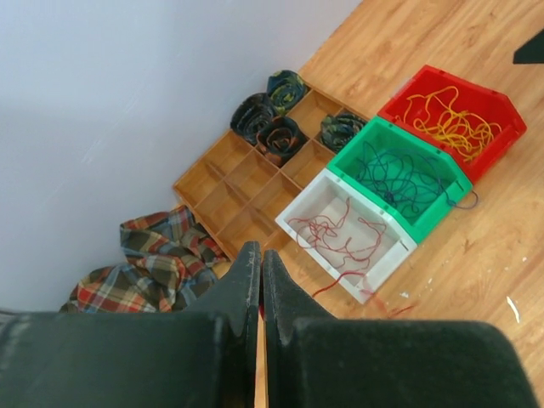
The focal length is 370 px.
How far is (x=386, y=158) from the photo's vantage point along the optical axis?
642mm

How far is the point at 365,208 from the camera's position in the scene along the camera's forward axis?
562mm

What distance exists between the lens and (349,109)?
2.209ft

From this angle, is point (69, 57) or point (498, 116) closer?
point (69, 57)

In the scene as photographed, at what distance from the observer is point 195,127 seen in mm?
730

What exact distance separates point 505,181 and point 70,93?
2.215 feet

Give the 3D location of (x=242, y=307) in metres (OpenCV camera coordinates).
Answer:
(-0.007, 0.023, 0.083)

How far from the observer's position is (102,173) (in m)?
0.651

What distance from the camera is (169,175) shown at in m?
0.752

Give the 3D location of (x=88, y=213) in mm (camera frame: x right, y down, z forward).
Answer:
(-343, 18, 676)

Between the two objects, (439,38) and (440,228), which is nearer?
(440,228)

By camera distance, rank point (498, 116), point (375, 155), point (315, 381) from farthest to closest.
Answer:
1. point (375, 155)
2. point (498, 116)
3. point (315, 381)

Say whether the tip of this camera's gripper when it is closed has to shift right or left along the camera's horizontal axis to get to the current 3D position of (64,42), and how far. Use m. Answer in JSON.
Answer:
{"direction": "left", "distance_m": 0.289}

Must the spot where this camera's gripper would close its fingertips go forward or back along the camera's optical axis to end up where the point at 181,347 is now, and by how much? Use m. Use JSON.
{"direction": "back", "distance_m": 0.117}

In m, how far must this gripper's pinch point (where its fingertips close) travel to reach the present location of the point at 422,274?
0.474

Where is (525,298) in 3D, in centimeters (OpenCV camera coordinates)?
(33.8, 12.6, 49.1)

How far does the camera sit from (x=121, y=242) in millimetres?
759

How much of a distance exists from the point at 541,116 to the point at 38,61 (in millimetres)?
755

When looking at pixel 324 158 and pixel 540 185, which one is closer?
pixel 540 185

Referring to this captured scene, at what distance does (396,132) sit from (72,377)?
604 millimetres

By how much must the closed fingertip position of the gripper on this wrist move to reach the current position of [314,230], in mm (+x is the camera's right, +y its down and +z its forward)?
(79, 27, 498)

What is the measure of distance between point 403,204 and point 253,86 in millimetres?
393

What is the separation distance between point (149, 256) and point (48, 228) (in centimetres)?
18.2

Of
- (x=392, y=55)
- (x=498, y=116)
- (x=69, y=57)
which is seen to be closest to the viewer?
(x=69, y=57)

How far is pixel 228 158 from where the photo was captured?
77.2 centimetres

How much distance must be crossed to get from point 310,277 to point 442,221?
226mm

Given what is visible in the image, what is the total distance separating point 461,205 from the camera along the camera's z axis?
0.574 m
